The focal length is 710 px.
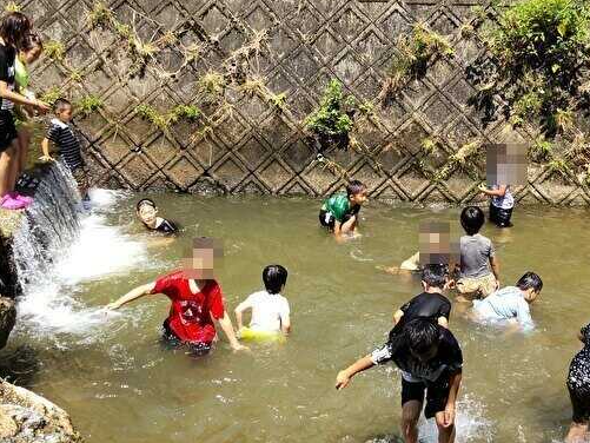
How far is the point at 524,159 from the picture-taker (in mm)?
10470

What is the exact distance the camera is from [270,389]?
621 cm

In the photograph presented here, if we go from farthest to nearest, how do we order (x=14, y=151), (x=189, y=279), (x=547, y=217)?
(x=547, y=217) > (x=14, y=151) > (x=189, y=279)

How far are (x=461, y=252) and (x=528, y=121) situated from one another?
12.5 ft

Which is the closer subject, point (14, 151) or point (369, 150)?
point (14, 151)

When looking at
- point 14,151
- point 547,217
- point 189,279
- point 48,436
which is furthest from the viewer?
point 547,217

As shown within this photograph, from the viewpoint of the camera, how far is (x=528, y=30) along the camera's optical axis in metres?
9.97

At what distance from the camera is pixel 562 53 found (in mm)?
10122

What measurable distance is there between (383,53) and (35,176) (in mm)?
5146

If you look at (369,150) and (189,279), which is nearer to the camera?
(189,279)

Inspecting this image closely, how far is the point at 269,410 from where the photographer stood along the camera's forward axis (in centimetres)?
595

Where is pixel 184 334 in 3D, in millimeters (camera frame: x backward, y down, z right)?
(-6474, 1005, -985)

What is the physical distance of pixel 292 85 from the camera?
10.7 metres

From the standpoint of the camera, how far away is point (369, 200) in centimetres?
1074

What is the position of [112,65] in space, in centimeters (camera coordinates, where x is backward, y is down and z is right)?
(-1088, -238, -277)

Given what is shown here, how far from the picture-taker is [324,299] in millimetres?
7801

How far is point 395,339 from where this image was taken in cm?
487

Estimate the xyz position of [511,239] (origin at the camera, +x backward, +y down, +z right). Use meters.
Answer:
(-9.37, 0.25, 2.92)

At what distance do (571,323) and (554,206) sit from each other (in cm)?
357

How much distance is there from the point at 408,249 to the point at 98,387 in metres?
4.44

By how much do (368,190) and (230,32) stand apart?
3172 millimetres

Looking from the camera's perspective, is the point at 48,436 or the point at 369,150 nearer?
the point at 48,436

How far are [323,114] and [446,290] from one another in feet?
12.4
